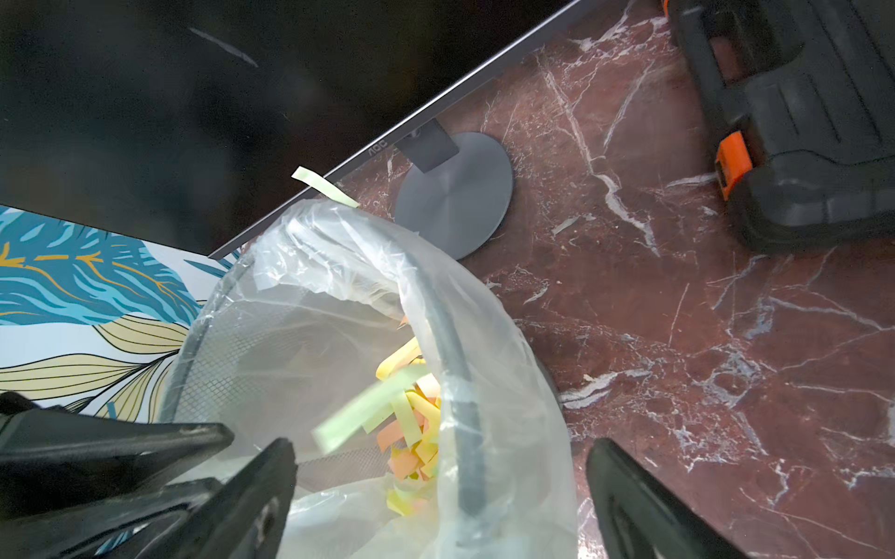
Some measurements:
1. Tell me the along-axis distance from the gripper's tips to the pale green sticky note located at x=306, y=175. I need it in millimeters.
about 277 mm
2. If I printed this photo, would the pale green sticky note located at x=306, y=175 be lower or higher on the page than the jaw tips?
higher
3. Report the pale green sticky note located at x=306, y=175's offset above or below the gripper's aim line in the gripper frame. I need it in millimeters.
27 mm up
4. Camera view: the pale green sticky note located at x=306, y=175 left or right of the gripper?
left
